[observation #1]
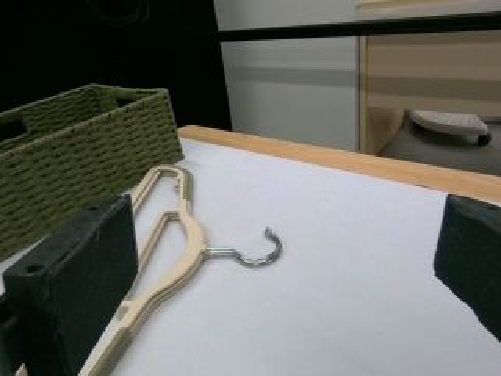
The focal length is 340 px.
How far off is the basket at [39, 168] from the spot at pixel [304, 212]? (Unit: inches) Around 13.2 inches.
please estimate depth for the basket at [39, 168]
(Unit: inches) Around 16.9 inches.
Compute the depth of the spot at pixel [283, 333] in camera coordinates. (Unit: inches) Roughly 10.8 inches from the viewpoint.
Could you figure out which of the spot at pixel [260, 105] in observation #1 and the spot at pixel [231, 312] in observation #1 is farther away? the spot at pixel [260, 105] in observation #1
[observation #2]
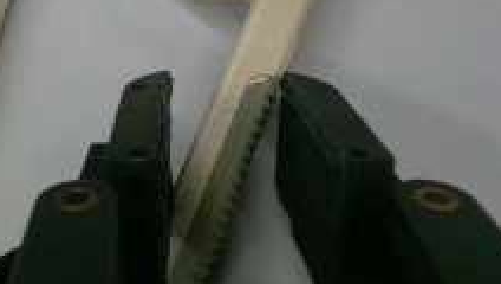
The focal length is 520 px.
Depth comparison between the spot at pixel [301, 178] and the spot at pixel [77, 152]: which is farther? The spot at pixel [77, 152] is the farther one.
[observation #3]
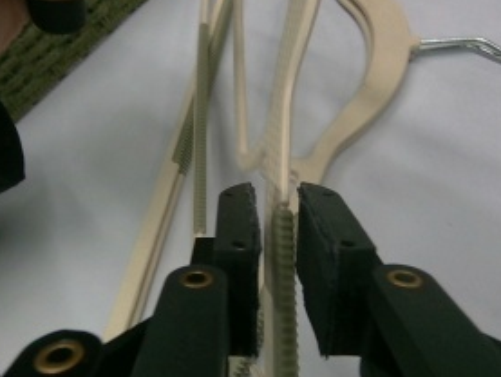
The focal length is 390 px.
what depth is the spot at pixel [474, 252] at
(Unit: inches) Looks like 6.2 inches.
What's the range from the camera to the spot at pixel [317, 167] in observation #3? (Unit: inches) Somewhere near 7.6 inches.
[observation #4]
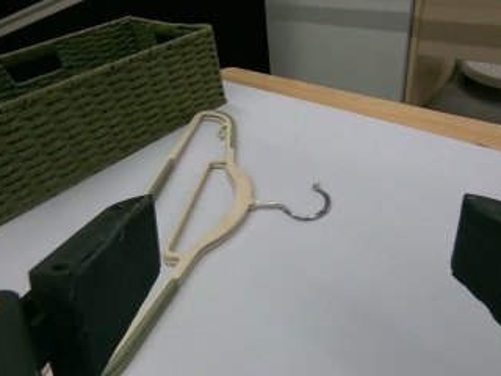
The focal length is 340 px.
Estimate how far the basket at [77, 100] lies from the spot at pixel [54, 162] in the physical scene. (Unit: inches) Close to 3.1 inches.
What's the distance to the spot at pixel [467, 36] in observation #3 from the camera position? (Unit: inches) 8.1 inches from the camera.
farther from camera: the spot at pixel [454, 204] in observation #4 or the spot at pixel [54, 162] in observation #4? That would be the spot at pixel [54, 162] in observation #4.
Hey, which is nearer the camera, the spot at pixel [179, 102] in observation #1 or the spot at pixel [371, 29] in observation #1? The spot at pixel [371, 29] in observation #1, by the look of it.
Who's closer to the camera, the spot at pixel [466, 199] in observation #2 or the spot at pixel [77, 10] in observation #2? Looks like the spot at pixel [466, 199] in observation #2.
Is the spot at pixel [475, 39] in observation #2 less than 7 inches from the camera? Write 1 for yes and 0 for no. 1
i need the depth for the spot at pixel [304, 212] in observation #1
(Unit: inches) About 16.2 inches.
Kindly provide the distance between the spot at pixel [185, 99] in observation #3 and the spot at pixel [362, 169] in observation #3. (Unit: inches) 4.9 inches or so.
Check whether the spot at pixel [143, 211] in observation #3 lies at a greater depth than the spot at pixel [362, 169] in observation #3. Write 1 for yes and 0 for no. 1
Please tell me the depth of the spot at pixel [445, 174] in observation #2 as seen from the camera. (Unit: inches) About 4.3 inches from the camera.
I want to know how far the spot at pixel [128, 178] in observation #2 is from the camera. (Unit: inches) 2.8 inches or so.
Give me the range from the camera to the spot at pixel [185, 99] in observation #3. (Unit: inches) 10.0 inches from the camera.
